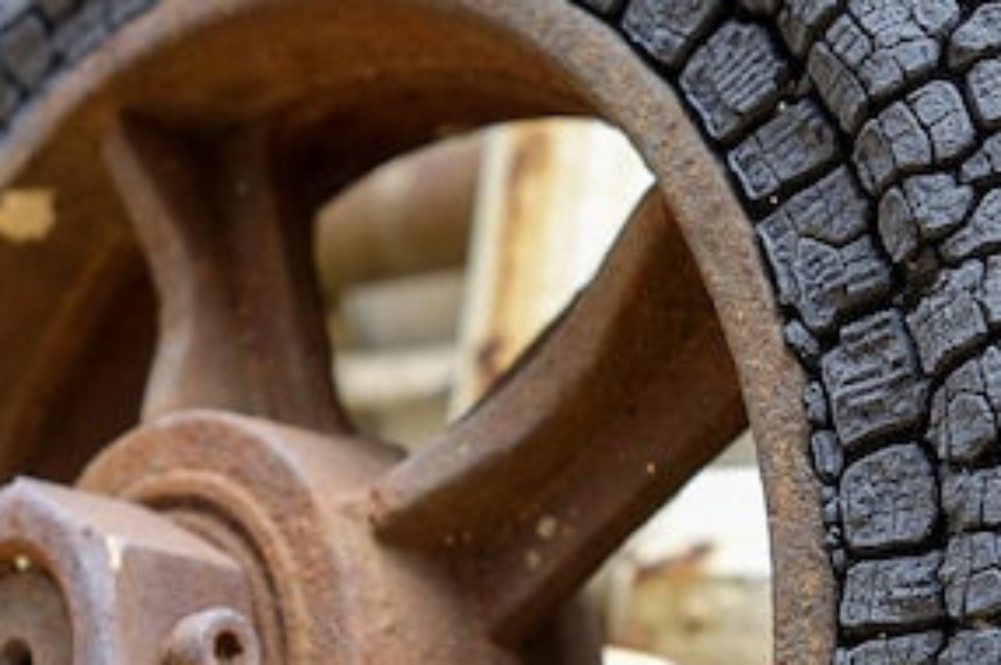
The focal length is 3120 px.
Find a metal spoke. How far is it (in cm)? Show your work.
Position in the image: (575, 435)
Edge pixels: (463, 572), (701, 281)
Apparent size = sqrt((701 - 463)^2 + (572 - 281)^2) = 376 px
Actual size ≈ 6.2 cm
Distance = focal length * actual size / apparent size = 3120 * 6.2 / 376 = 51.4 cm
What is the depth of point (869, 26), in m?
0.440
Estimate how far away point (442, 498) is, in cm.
51.8
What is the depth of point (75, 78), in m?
0.553
